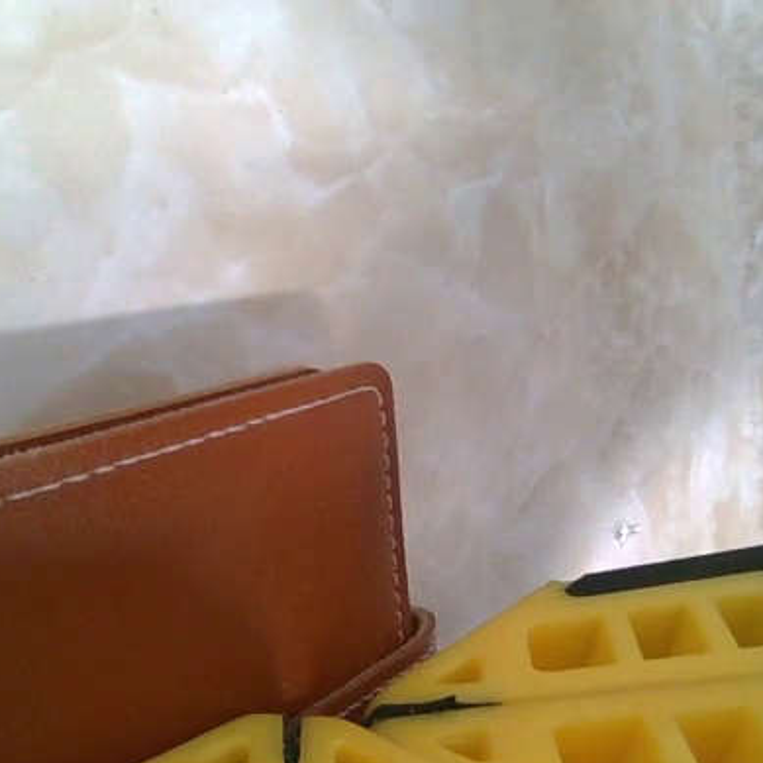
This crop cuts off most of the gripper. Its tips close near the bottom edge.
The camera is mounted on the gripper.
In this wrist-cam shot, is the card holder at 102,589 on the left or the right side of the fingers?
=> Left, that's it.
